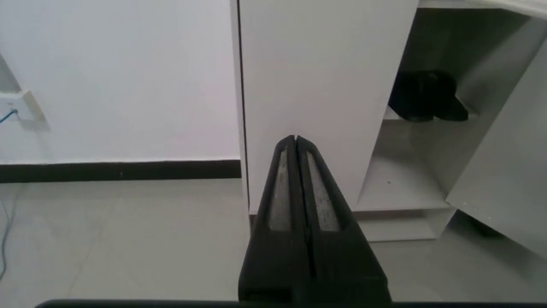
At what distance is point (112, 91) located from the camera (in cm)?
74.1

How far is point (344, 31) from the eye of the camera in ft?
1.339

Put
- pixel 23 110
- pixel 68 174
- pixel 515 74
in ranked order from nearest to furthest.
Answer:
1. pixel 515 74
2. pixel 23 110
3. pixel 68 174

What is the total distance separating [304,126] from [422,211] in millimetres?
533

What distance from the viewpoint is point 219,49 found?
2.266 ft

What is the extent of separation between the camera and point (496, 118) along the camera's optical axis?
54.7 cm

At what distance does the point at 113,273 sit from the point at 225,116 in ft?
1.643

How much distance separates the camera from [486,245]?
783mm

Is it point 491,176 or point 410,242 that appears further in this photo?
point 410,242

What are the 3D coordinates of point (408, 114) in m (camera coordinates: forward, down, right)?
(0.579, -0.090, 0.282)

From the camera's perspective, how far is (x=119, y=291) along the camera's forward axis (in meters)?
0.677

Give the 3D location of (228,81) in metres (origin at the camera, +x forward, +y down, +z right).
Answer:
(0.738, -0.200, -0.115)

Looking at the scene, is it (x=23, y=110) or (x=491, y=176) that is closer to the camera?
(x=491, y=176)

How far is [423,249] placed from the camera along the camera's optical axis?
0.767 m

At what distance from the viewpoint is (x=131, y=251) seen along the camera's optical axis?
74.7cm

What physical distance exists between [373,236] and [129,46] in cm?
79.6

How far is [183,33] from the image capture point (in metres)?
0.664

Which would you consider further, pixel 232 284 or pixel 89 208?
pixel 89 208

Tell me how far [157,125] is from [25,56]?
336 millimetres

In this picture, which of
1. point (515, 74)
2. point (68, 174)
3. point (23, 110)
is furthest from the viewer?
point (68, 174)

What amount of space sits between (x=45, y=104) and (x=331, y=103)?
0.768m

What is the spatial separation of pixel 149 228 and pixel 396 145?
2.520 ft

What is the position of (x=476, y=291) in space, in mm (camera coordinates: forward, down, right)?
(696, 335, 513)
